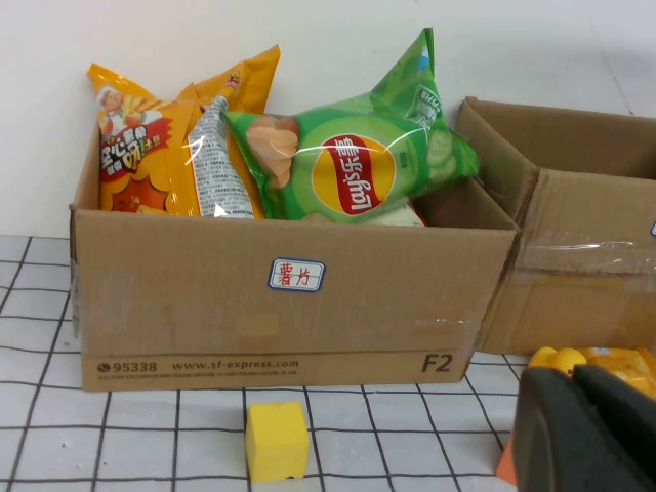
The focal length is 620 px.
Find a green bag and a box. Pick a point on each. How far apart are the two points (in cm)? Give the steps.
Green bag: pixel (342, 161), depth ≈ 45.1 cm
Box: pixel (188, 302), depth ≈ 41.5 cm
Gap in the image plane ≈ 14.5 cm
Depth gap = 45.1 - 41.5 = 3.6 cm
Straight-line distance = √(gap in the image plane² + depth gap²) = √(14.5² + 3.6²) = 14.9 cm
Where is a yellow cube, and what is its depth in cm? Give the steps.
Pixel: (277, 431)
Edge pixels: (246, 444), (309, 440)
Size in pixels = √((309 - 246)² + (444 - 440)²) = 63 px
Physical size ≈ 4.2 cm
Distance = focal length · physical size / size in pixels = 620 · 4.2 / 63 = 41.3 cm
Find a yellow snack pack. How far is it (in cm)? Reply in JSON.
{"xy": [167, 161], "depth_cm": 43.7}
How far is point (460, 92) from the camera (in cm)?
61.9
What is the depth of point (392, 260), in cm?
43.4
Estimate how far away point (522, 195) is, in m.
0.481
